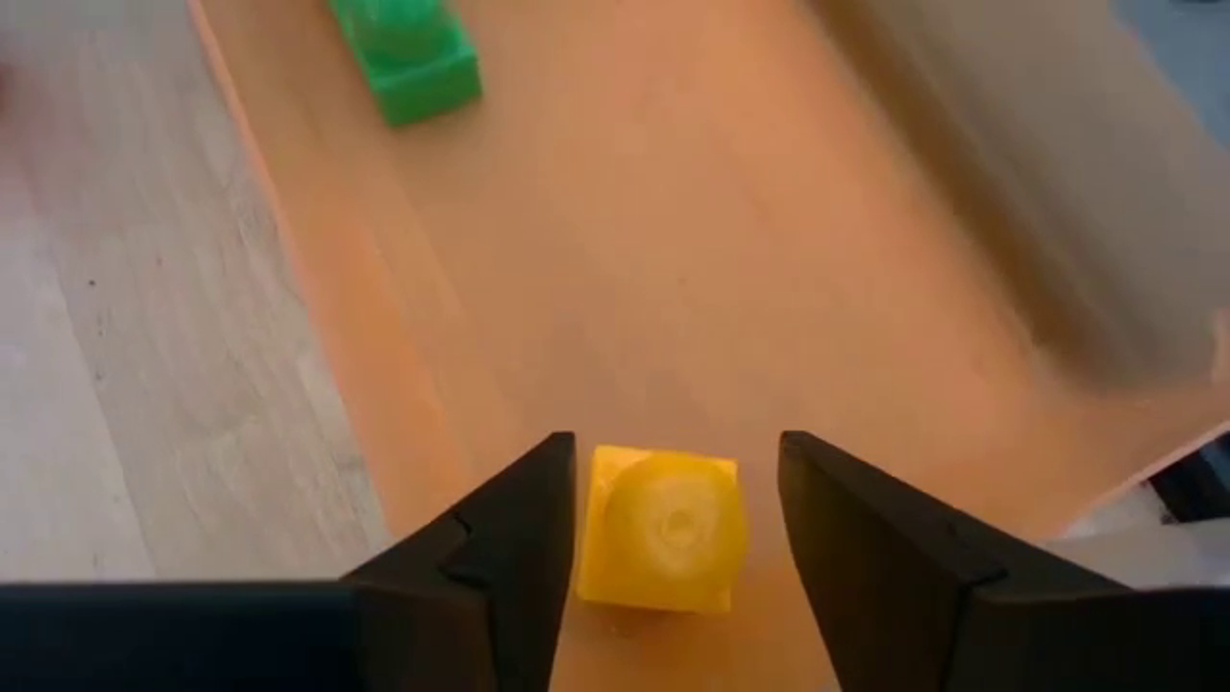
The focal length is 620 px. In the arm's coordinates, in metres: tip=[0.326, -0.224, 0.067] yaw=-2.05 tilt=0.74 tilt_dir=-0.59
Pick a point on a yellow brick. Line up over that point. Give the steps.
Yellow brick: pixel (662, 529)
Going straight down, the gripper lands at: (671, 462)
Error right in the picture ≈ -0.002 m
Error up in the picture ≈ -0.013 m
Picture right, in the arm's axes = (cos(yaw), sin(yaw)) = (cos(-2.05), sin(-2.05)) = (-0.461, -0.887)
Picture up, in the arm's axes = (-sin(yaw), cos(yaw)) = (0.887, -0.461)
Move = error right × picture right + error up × picture up = -0.002 × (-0.461, -0.887) + (-0.013) × (0.887, -0.461) = (-0.011, 0.008) m
Goal = tip + move = (0.326, -0.224) + (-0.011, 0.008) = (0.315, -0.216) m
Distance to move = √((-0.011)² + 0.008²) = 0.014 m
Lined up already (within 0.02 m)? 0.014 < 0.02, so yes
